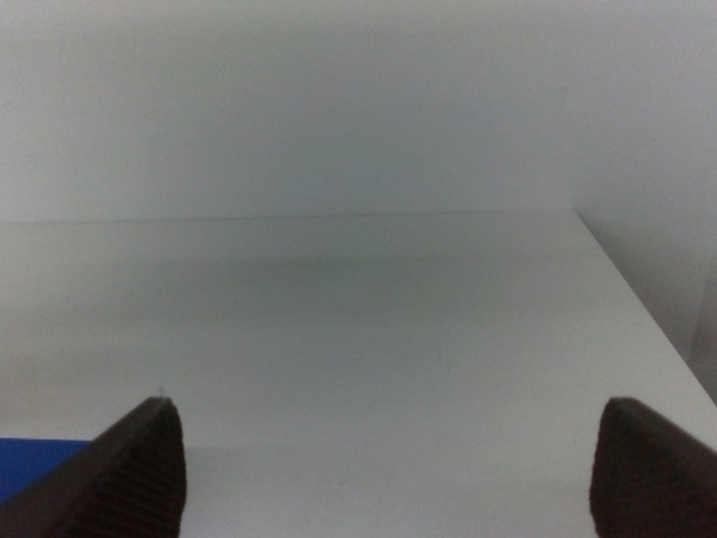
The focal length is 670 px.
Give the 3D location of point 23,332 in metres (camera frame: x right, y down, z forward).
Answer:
(-0.235, 0.044, 0.475)

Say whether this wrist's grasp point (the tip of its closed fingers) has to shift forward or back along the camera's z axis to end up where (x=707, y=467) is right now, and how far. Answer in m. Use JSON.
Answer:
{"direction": "back", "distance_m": 0.028}

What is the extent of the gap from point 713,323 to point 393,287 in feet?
1.220

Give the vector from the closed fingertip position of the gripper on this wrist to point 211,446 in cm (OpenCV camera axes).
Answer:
(-8.8, 6.7, 25.8)

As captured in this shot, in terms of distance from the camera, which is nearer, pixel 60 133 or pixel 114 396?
pixel 114 396

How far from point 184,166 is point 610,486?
0.584 m

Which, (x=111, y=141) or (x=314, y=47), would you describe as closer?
(x=314, y=47)

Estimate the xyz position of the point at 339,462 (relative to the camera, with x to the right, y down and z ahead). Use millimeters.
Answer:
(-10, 105, 367)

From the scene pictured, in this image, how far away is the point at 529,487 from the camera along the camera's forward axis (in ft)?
1.161

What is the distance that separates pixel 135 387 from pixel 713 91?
1.809 ft

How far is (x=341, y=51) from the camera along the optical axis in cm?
59.3

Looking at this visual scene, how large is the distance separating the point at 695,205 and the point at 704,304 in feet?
0.368

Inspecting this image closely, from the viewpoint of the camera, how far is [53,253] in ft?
1.896

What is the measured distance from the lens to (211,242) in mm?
602

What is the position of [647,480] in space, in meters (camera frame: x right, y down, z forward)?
(0.042, 0.031, 0.100)

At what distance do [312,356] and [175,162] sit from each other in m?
0.285

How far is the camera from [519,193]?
662 mm

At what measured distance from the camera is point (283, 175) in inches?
25.51

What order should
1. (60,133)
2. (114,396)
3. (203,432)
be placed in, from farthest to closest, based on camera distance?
(60,133), (114,396), (203,432)

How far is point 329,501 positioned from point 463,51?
41.2cm

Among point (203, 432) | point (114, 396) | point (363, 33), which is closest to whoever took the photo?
point (203, 432)

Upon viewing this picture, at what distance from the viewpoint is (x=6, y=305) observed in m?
0.504

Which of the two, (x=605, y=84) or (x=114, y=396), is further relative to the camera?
(x=605, y=84)

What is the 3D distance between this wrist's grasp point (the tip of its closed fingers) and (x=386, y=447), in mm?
268

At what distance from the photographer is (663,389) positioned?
422 mm

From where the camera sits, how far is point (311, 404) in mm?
409

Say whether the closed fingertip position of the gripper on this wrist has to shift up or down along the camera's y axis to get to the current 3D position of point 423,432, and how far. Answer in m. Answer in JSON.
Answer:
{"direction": "down", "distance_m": 0.063}
